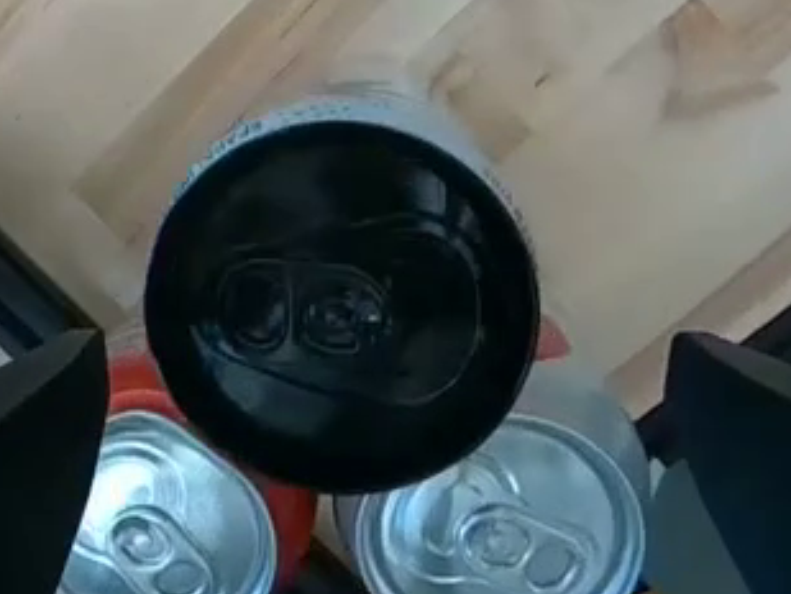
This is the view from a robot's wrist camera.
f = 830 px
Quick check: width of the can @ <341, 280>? The can @ <341, 280>: about 2.1 inches.
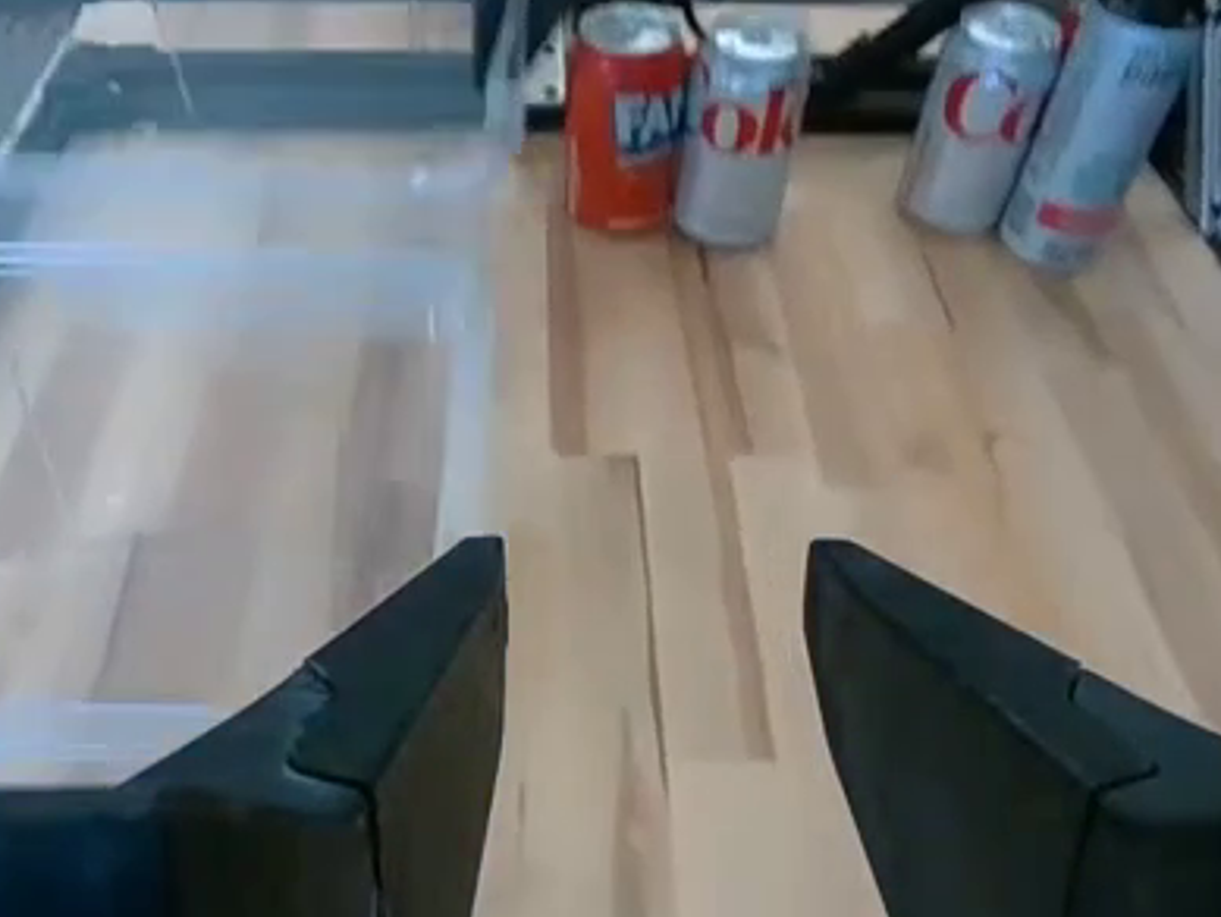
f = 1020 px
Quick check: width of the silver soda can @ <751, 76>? The silver soda can @ <751, 76>: about 2.4 inches.
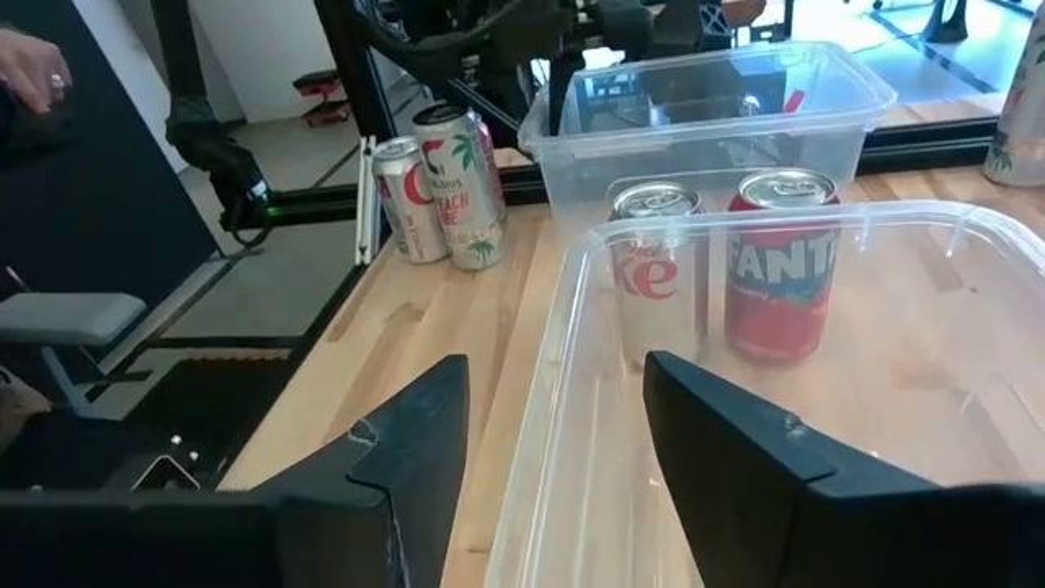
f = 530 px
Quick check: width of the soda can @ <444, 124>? The soda can @ <444, 124>: about 2.2 inches.
